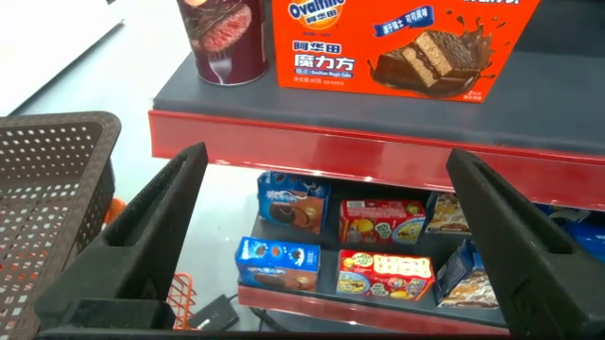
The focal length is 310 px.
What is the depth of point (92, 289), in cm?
6.8
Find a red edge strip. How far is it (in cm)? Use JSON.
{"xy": [400, 321], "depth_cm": 52.8}
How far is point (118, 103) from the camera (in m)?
1.603
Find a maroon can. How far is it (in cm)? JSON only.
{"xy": [223, 22], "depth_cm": 23.2}
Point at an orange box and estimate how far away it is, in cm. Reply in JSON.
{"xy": [417, 48], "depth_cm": 22.5}
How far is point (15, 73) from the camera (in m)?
1.534
